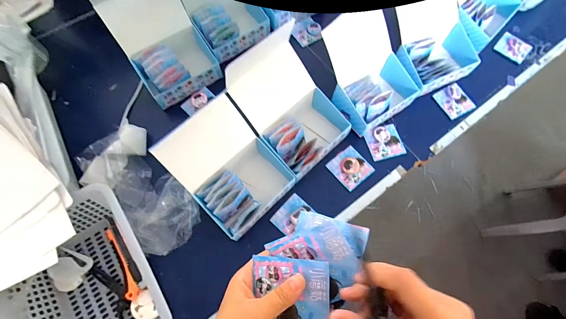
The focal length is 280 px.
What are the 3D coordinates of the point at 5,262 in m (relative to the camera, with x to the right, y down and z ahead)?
(-0.361, 0.134, 0.363)

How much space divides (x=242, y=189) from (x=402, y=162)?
320mm

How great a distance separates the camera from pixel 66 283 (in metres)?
0.465

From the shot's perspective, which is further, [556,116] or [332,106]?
[556,116]

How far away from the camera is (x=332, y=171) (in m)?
0.542

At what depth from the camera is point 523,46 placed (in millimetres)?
656

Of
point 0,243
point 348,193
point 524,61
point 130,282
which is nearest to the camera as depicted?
point 0,243

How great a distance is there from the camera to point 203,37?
0.596 metres

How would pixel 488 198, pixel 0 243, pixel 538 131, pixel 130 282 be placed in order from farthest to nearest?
pixel 538 131
pixel 488 198
pixel 130 282
pixel 0 243

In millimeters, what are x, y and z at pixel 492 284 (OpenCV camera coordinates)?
(923, 549, 1226)

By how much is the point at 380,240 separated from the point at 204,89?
106.0cm

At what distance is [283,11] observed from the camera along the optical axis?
0.638 m

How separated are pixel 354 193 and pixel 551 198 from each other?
1.163 m

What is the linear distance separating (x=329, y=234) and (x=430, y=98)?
0.506m

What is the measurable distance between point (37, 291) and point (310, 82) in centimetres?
56.5

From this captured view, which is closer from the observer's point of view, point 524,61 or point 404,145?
point 404,145

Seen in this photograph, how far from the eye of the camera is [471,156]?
1.323 m

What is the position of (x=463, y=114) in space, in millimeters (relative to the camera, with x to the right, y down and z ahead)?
(384, -96, 595)

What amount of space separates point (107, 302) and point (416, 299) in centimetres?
48.3

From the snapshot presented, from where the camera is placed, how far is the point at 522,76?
0.643 metres

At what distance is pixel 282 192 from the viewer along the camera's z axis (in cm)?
48.8

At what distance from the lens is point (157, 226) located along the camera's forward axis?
47.3 cm

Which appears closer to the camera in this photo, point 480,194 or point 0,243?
point 0,243
